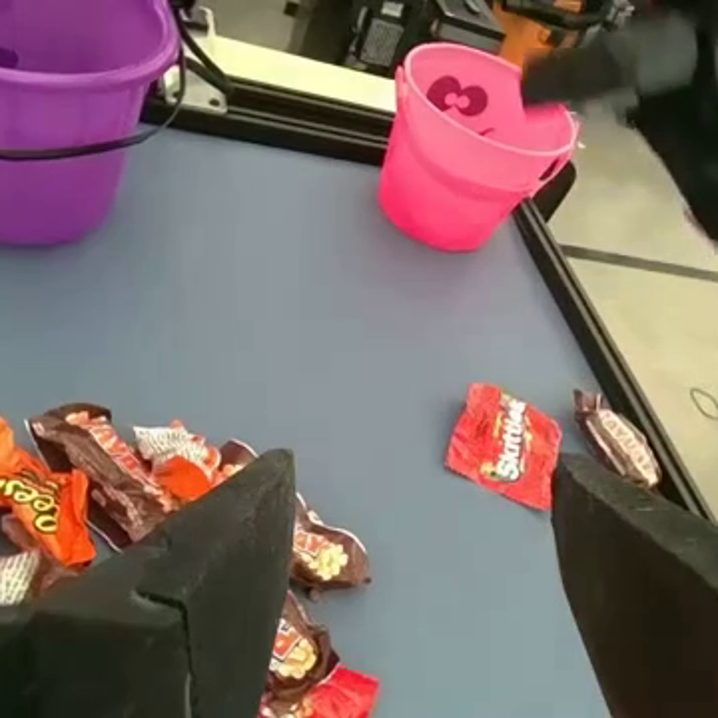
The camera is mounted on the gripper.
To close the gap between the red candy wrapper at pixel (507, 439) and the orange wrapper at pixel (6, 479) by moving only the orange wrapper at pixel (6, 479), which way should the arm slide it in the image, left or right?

Right.

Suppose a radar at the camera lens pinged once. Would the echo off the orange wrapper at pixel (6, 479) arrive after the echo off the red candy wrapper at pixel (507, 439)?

No.

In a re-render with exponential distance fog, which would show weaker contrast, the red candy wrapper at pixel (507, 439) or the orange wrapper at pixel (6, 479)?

The red candy wrapper.

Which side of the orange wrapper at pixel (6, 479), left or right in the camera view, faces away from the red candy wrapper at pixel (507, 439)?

Left.

